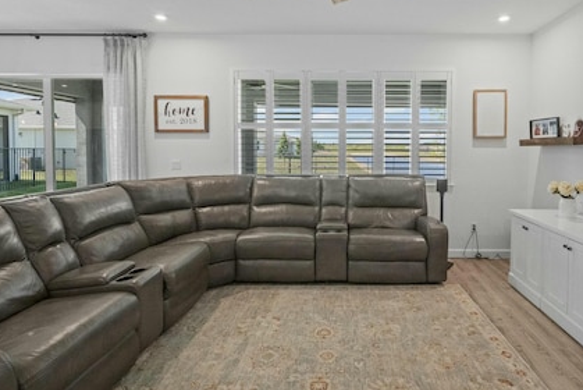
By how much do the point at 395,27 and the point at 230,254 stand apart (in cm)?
317

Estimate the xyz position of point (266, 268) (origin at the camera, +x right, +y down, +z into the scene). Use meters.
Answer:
(-0.21, 0.72, 3.81)

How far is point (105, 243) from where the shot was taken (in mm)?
3129

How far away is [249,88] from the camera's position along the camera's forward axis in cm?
477

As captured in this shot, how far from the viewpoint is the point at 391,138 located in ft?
14.9

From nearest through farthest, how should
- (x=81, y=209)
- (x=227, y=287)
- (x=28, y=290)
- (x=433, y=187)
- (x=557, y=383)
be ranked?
(x=557, y=383), (x=28, y=290), (x=81, y=209), (x=227, y=287), (x=433, y=187)

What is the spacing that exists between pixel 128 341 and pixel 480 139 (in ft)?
13.6

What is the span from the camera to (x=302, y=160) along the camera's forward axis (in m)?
4.75

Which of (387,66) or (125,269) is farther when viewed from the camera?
(387,66)

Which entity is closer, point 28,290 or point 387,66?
point 28,290

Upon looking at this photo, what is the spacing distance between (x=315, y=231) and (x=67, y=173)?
3.49 meters

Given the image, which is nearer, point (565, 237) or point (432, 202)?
point (565, 237)

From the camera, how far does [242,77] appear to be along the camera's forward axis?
4.74 metres

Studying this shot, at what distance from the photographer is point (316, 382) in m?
2.22

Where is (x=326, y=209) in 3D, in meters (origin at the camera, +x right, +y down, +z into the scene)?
(0.43, 0.16, 4.20)

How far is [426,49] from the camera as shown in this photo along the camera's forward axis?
4.31m

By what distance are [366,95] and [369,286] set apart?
2371 mm

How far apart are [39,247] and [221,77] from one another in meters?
2.92

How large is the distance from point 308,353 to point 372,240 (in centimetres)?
142

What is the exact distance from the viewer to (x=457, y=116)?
433cm

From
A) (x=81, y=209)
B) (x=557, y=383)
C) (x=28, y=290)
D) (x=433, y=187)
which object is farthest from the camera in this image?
(x=433, y=187)

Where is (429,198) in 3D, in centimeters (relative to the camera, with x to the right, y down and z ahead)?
(181, 4, 453)

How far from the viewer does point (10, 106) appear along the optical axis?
208 inches
